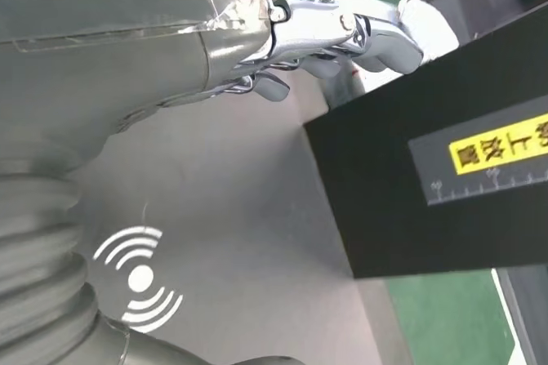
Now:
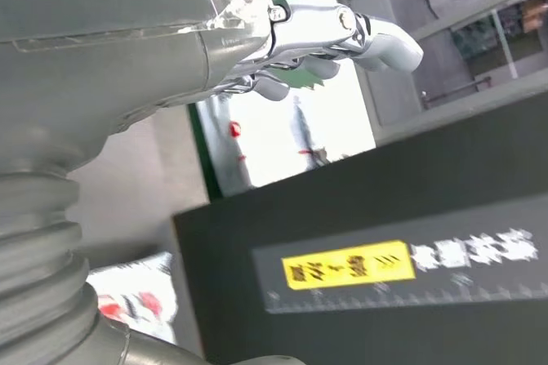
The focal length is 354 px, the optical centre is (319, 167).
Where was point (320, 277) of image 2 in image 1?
[499, 154]
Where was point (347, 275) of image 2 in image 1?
[536, 145]
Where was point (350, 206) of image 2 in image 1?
[543, 68]
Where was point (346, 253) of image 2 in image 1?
[536, 121]
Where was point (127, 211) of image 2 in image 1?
[267, 118]
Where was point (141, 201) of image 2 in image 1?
[276, 110]
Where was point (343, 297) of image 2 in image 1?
[530, 171]
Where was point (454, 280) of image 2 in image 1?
out of view
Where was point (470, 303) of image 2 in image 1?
out of view
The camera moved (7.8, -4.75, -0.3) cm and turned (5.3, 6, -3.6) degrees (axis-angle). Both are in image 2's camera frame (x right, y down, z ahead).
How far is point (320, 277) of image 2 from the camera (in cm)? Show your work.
In image 1: (499, 154)
Lens distortion: small
With the camera's turn undone = (499, 154) rotated by (-5.3, -6, 3.6) degrees = (454, 196)
Shift in x = 454 - 320 = 134 px
Pixels from centre = 454 - 319 = 135 px
Depth = (focal length × move right - pixels from centre × move ahead) / shift = (354 × 7.8 - 135 × (-0.3)) / 134 = (2761.2 - (-40.5)) / 134 = 2801.7 / 134 = 20.9 cm
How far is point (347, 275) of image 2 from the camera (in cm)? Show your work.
In image 1: (536, 145)
Lens distortion: small
With the camera's turn undone = (536, 145) rotated by (-5.3, -6, 3.6) degrees = (488, 190)
Shift in x = 488 - 347 = 141 px
Pixels from centre = 488 - 319 = 169 px
Depth = (focal length × move right - pixels from centre × move ahead) / shift = (354 × 7.8 - 169 × (-0.3)) / 141 = (2761.2 - (-50.7)) / 141 = 2811.9 / 141 = 19.9 cm
